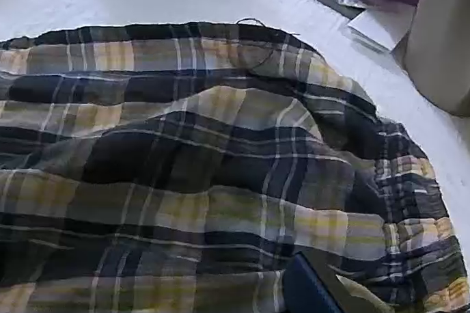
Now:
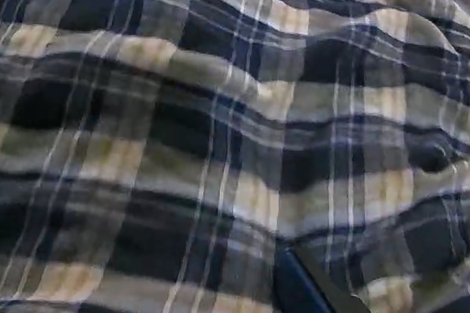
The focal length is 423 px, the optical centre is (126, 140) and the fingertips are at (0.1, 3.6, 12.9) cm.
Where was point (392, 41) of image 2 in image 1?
[217, 126]
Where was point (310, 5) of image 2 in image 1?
[126, 96]
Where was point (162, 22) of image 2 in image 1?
out of view
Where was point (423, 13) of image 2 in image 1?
[270, 75]
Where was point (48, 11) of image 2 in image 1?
out of view
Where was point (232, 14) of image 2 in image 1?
[31, 138]
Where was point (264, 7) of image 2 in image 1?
[70, 116]
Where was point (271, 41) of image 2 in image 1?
[69, 152]
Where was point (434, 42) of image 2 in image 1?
[270, 121]
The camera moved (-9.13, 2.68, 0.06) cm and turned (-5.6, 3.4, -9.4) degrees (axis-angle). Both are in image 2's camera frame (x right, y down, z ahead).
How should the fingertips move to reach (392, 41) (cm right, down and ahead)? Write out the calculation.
Same point in image 1: (217, 126)
Lens distortion: too large to triangulate
Depth ~ 14.0 cm
Right of the camera ~ 10.6 cm
Down from the camera ~ -3.9 cm
From the fingertips = (right, down, depth) - fingertips = (10.6, -3.9, 14.0) - (0.1, 3.6, 12.9) = (10.5, -7.5, 1.1) cm
Between the fingers? no
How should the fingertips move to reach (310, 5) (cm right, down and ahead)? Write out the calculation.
Same point in image 1: (126, 96)
Lens distortion: too large to triangulate
Depth ~ 15.9 cm
Right of the camera ~ 7.7 cm
Down from the camera ~ -5.7 cm
From the fingertips = (right, down, depth) - fingertips = (7.7, -5.7, 15.9) - (0.1, 3.6, 12.9) = (7.6, -9.3, 3.0) cm
Between the fingers? no
